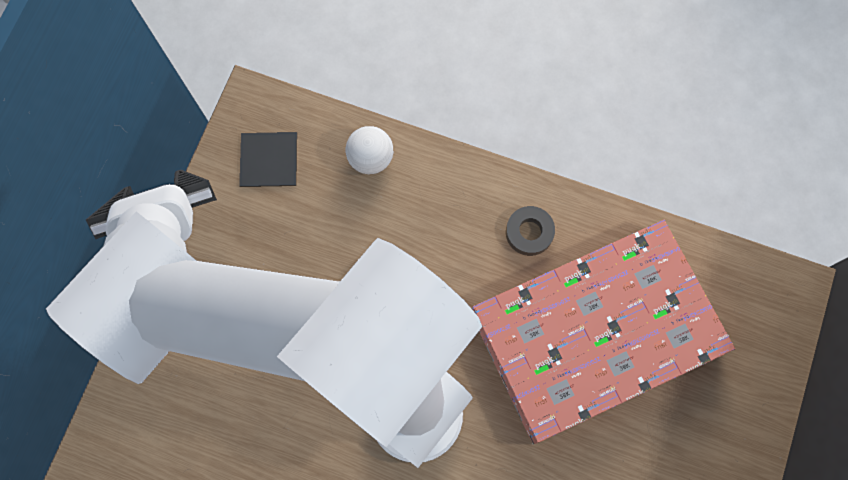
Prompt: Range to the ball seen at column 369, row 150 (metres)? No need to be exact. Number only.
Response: 1.2

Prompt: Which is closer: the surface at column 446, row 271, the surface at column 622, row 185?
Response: surface at column 446, row 271

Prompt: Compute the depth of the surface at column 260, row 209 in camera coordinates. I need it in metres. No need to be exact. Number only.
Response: 1.2

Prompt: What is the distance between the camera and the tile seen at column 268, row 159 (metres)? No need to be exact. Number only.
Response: 1.3

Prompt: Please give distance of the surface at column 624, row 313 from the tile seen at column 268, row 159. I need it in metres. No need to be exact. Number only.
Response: 0.5

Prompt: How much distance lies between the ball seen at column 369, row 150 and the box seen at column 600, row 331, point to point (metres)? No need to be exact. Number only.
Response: 0.4

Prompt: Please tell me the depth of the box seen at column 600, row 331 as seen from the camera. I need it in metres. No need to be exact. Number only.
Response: 1.1

